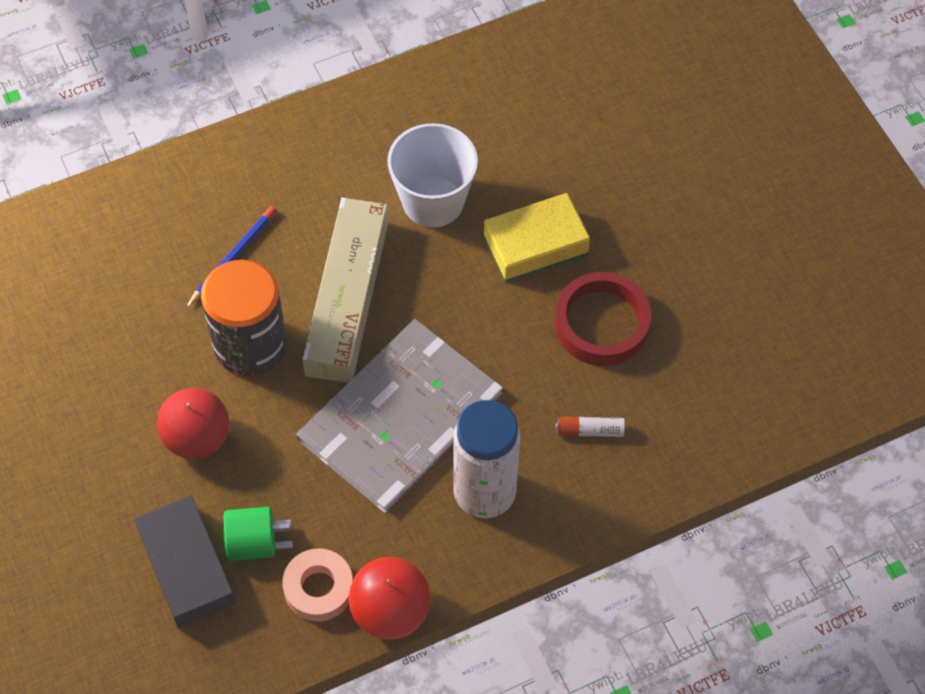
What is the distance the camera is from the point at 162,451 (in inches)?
71.17

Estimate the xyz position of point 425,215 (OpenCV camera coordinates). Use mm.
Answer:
(-38, -135, 1903)

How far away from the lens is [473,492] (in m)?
1.723

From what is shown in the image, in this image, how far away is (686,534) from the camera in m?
2.703

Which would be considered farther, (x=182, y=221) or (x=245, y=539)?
(x=182, y=221)

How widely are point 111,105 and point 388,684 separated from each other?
1.100 m

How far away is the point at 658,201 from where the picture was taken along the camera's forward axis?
76.72 inches

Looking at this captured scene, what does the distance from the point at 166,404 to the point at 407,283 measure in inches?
11.31

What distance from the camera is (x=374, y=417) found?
181.2 cm

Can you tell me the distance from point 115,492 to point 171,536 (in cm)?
9.1

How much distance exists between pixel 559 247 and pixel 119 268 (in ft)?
1.487

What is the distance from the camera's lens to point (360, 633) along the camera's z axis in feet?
5.643

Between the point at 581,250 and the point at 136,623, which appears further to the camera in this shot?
the point at 581,250

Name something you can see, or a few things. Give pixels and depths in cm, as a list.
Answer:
- can [245, 317]: 175.3 cm

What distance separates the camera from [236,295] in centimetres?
176.5

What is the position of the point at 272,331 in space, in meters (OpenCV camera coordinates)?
(-0.184, -0.015, 1.790)

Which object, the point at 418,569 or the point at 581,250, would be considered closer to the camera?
the point at 418,569

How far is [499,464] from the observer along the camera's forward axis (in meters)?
1.666
